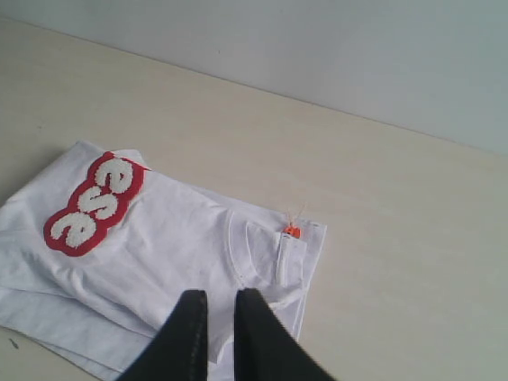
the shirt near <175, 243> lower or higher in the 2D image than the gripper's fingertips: higher
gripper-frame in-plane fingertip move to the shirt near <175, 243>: 4.2 cm left, 12.5 cm down
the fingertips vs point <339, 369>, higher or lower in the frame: higher
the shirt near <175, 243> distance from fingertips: 33.2 cm
